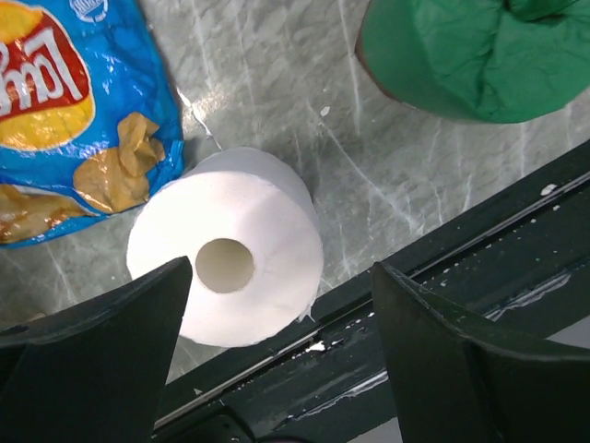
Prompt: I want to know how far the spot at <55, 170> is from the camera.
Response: Estimated at 26.0 centimeters.

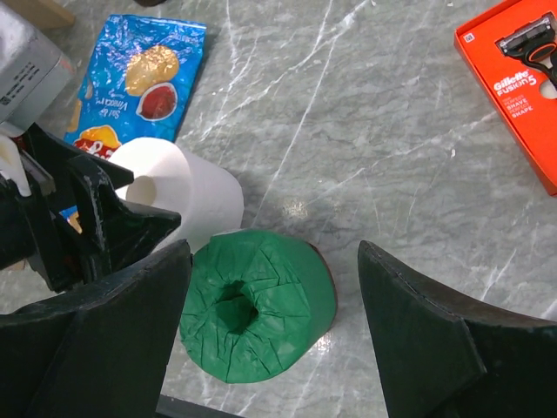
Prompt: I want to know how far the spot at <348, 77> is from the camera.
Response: Estimated at 36.4 centimeters.

